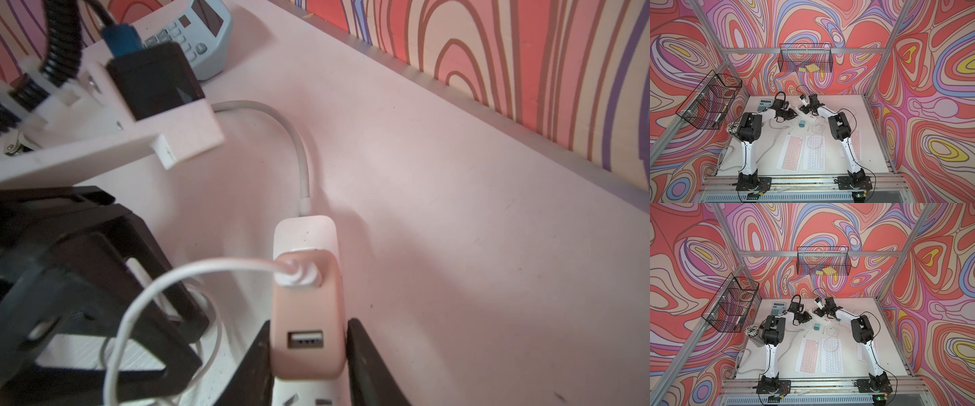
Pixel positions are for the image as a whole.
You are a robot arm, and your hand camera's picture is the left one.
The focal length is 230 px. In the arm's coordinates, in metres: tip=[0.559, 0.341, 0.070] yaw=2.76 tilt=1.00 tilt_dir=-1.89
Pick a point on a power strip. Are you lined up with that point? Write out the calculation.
Power strip: pixel (304, 233)
Going straight down, the gripper lands at: (315, 331)
Gap right in the image ≈ -0.010 m
Gap up in the image ≈ 0.052 m
Image right, in the arm's axes = (cos(yaw), sin(yaw)) = (cos(2.76), sin(2.76)) = (-0.928, 0.372)
Image up, in the arm's axes = (-sin(yaw), cos(yaw)) = (-0.372, -0.928)
Move = gap right * image right + gap up * image up = -0.010 * (-0.928, 0.372) + 0.052 * (-0.372, -0.928) = (-0.010, -0.052) m
New position = tip + move = (0.559, 0.341) + (-0.010, -0.052) = (0.549, 0.289) m
Distance to move = sqrt((-0.010)^2 + (-0.052)^2) = 0.053 m
Lined up (within 0.02 m)? 0.053 >= 0.02, so no
